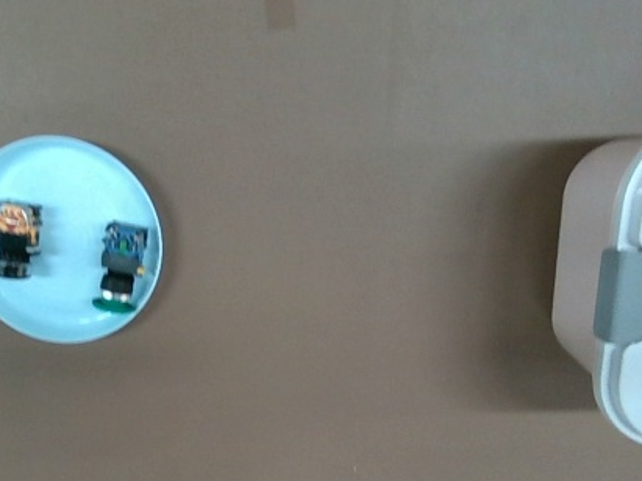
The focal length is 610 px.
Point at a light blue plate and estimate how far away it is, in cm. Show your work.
Location: (83, 185)
Edge pixels: (58, 136), (58, 342)
Span in pixels = 342 − 136 = 206 px
Physical span ≈ 18.7 cm
Distance from the camera = focal length × physical span ÷ span in pixels = 610 × 18.7 ÷ 206 = 55.4 cm
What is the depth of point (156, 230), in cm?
53.5
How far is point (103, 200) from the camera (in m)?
0.547
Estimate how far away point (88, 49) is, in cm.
51.3
